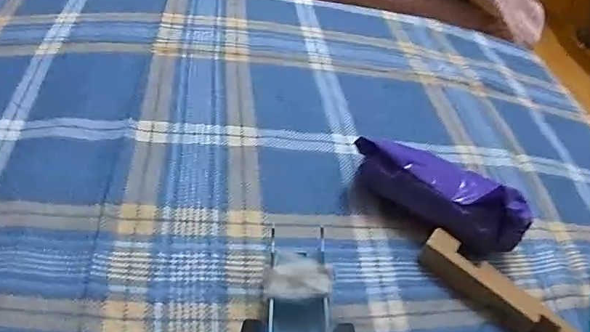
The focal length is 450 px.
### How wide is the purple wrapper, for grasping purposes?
The span of the purple wrapper from edge to edge is 1.0 inches.

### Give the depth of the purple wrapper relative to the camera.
The purple wrapper is at a depth of 6.3 inches.

